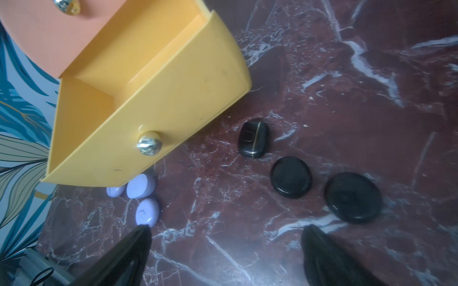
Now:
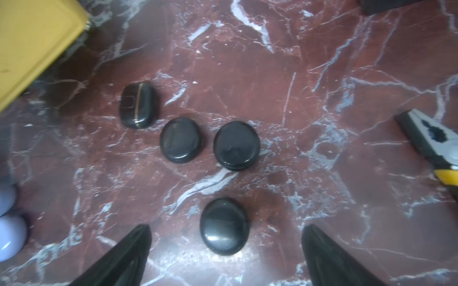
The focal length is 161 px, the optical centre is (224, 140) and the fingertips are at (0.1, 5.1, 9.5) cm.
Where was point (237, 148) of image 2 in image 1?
[356, 202]
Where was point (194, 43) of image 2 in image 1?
[307, 90]
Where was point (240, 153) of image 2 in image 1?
[359, 207]
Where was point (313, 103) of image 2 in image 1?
out of view
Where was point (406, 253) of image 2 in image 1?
out of view
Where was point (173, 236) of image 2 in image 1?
[271, 261]
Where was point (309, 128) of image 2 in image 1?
[454, 199]
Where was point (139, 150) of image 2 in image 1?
[246, 175]
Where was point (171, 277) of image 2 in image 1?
out of view
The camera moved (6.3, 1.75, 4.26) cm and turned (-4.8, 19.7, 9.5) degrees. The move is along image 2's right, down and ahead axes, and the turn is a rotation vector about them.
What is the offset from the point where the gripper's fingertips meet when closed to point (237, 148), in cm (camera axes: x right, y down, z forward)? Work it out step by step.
Same point in image 1: (356, 202)
Lens distortion: small
Without the rotation = (356, 202) rotated by (4.8, -19.7, -9.5) degrees = (285, 163)
Shift in x = 285 − 237 = 48 px
Pixels from centre = 285 − 224 = 61 px
Depth = (focal length × move right − pixels from centre × move ahead) ÷ shift = (161 × 6.3 − 61 × 4.26) ÷ 48 = (1014.3 − 259.86) ÷ 48 = 754.44 ÷ 48 = 15.7 cm
Right of the camera = (x − centre x) × depth ÷ focal length = (237 − 224) × 15.7 ÷ 161 = 1.3 cm
Down from the camera = (y − centre y) × depth ÷ focal length = (148 − 140) × 15.7 ÷ 161 = 0.8 cm
From the fingertips = (right, down, depth) − fingertips = (1.3, 0.8, 15.7) − (0.1, 5.1, 9.5) = (1.2, -4.3, 6.2) cm
Between the fingers? no
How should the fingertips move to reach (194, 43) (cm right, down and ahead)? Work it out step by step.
Same point in image 1: (307, 90)
Lens distortion: small
Without the rotation = (307, 90) rotated by (4.8, -19.7, -9.5) degrees = (238, 73)
Shift in x = 238 − 194 = 44 px
Pixels from centre = 238 − 224 = 14 px
Depth = (focal length × move right − pixels from centre × move ahead) ÷ shift = (161 × 6.3 − 14 × 4.26) ÷ 44 = (1014.3 − 59.64) ÷ 44 = 954.66 ÷ 44 = 21.7 cm
Right of the camera ≈ -4.1 cm
Down from the camera ≈ -12.3 cm
From the fingertips = (right, down, depth) − fingertips = (-4.1, -12.3, 21.7) − (0.1, 5.1, 9.5) = (-4.2, -17.4, 12.2) cm
Between the fingers? no
